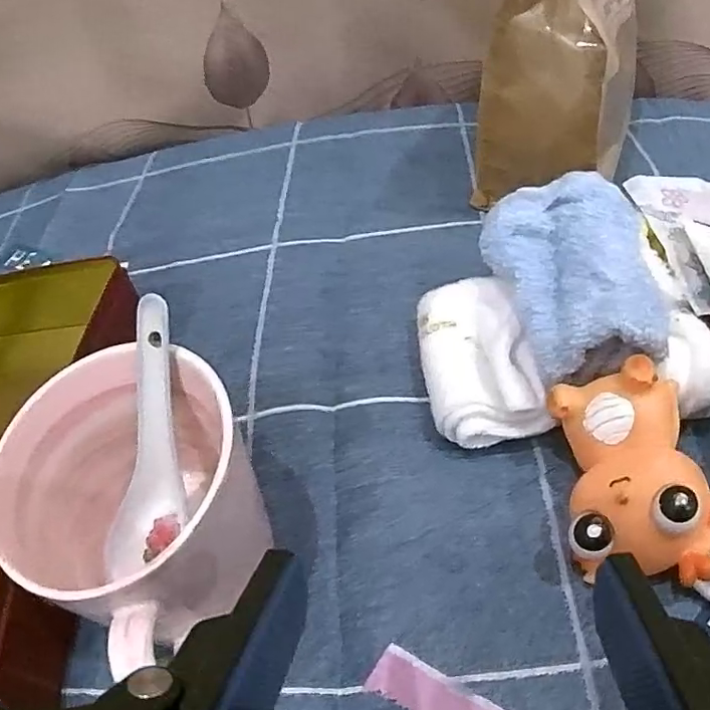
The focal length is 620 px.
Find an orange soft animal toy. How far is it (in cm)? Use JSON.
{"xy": [640, 498], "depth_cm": 19.2}
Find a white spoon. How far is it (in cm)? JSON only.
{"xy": [155, 493], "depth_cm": 21.1}
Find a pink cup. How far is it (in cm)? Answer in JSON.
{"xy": [65, 457], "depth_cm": 19.8}
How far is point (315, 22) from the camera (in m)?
0.393
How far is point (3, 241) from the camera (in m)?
0.387
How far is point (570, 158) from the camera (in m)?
0.310
